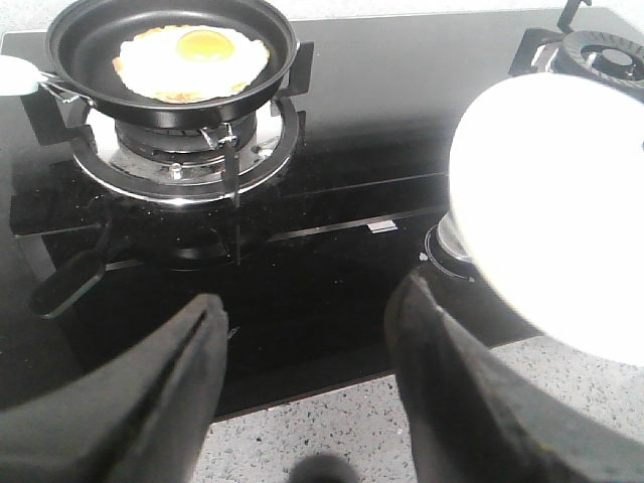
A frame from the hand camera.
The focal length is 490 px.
Q: How far is the plate located at (564, 211) to the black frying pan located at (91, 40)? Use a full sentence.
A: The segment joining the plate located at (564, 211) and the black frying pan located at (91, 40) has a length of 33.1 centimeters.
Q: The fried egg located at (191, 62) — depth? Use a full sentence.
A: The depth at the fried egg located at (191, 62) is 34.3 centimeters.
Q: The plate located at (564, 211) is how far from the camera? Use a full sentence.
A: The plate located at (564, 211) appears at a camera distance of 27.1 centimeters.
Q: Distance of the black frying pan located at (91, 40) from the lens? Use a full sentence.
A: The distance between the lens and the black frying pan located at (91, 40) is 35.4 centimeters.
